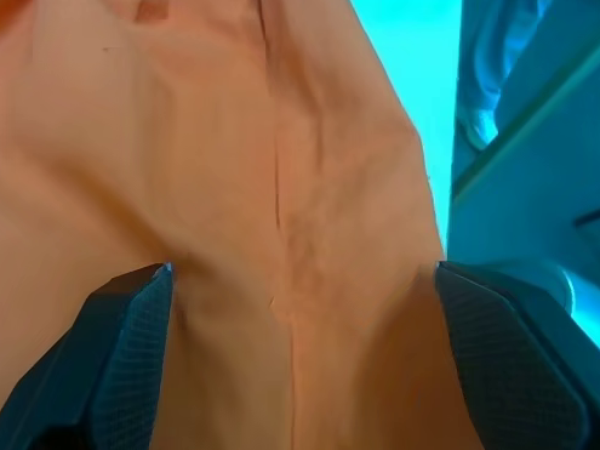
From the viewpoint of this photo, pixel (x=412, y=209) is 4.6 in away.
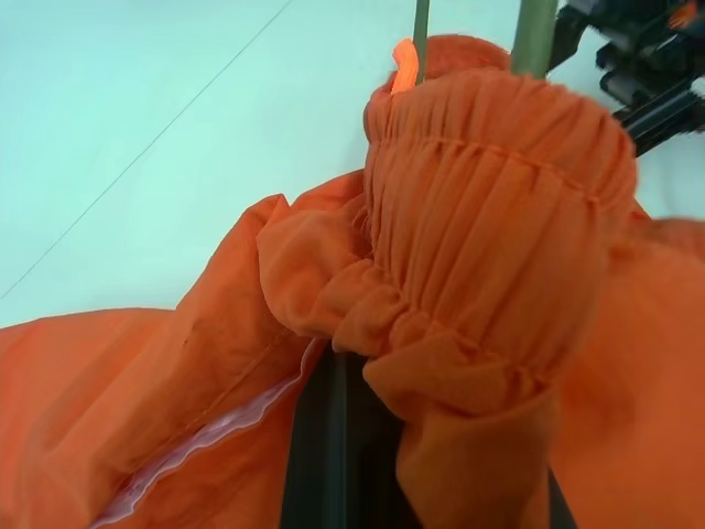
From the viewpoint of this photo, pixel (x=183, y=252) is 10.7 in away.
